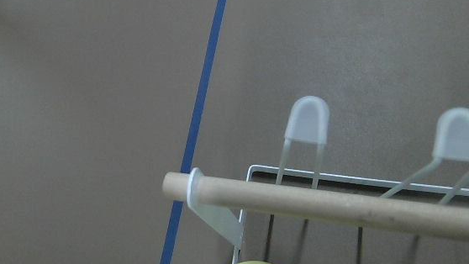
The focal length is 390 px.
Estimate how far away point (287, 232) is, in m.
0.332
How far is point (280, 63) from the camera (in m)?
0.392
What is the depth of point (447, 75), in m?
0.347
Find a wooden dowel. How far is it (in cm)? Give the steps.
Pixel: (419, 218)
Endpoints: (331, 222), (335, 191)
Size in the image = √((335 − 331)² + (222 − 191)²) = 31 px
Actual size ≈ 1.3 cm
Depth = focal length × actual size / size in the image = 390 × 1.3 / 31 = 16.4 cm
